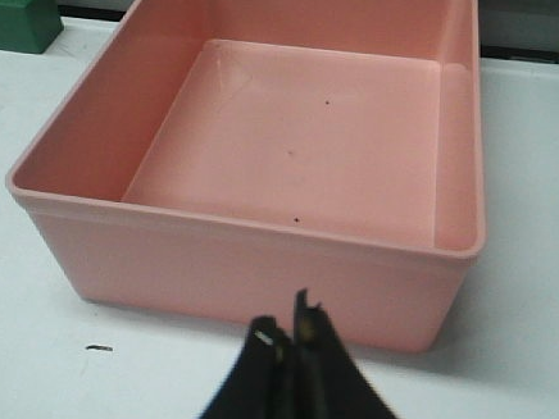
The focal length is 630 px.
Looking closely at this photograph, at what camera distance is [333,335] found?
0.104 meters

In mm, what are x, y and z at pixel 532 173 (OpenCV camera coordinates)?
(187, -27, 469)

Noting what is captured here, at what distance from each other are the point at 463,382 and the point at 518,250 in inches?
4.31

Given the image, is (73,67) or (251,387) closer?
(251,387)

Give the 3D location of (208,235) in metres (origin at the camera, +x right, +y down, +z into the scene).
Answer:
(-0.035, 0.013, 0.314)

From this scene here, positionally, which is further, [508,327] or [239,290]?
[508,327]

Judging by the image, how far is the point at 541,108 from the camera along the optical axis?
520 mm

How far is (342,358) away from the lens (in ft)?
0.311

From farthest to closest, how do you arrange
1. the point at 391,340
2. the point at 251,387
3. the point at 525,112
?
1. the point at 525,112
2. the point at 391,340
3. the point at 251,387

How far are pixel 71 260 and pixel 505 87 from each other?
0.384 m

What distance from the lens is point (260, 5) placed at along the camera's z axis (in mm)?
557

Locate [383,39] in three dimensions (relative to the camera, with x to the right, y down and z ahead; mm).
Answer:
(93, -151, 557)

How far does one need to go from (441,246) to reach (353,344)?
82 millimetres

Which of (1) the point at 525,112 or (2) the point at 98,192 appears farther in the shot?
(1) the point at 525,112

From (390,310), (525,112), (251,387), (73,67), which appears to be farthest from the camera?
(73,67)

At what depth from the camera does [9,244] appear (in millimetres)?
427

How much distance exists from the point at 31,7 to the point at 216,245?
360 mm

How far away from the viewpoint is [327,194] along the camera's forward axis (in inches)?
17.84

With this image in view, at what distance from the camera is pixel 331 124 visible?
0.505 metres

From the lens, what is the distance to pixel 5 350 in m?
0.373

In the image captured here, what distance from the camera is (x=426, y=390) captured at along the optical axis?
353 mm

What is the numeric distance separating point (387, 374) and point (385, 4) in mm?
321

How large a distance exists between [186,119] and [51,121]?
165 millimetres
